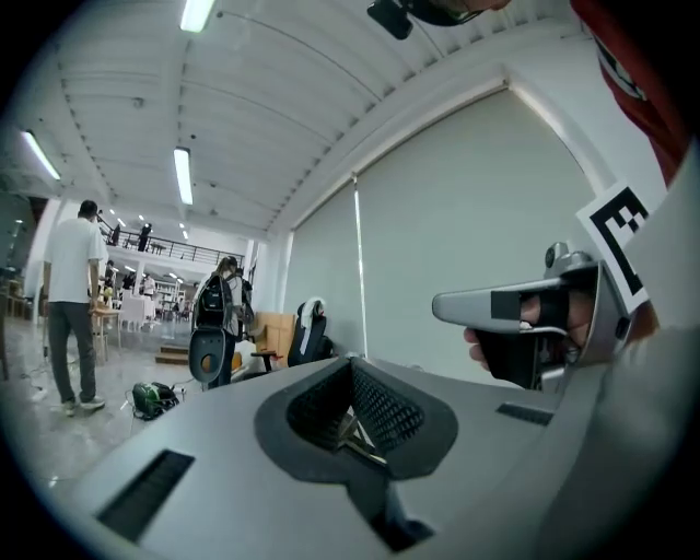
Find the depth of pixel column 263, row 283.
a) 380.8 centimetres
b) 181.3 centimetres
a) 380.8 centimetres

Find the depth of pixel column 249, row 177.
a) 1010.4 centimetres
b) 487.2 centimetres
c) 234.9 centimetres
c) 234.9 centimetres

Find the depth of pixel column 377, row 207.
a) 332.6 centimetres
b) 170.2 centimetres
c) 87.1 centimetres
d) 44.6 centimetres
b) 170.2 centimetres

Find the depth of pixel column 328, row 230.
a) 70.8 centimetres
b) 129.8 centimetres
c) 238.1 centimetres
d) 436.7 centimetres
c) 238.1 centimetres

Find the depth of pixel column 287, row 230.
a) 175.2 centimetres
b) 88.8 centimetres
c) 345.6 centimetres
c) 345.6 centimetres

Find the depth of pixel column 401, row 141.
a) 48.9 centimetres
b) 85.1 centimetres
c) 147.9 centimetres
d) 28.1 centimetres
c) 147.9 centimetres

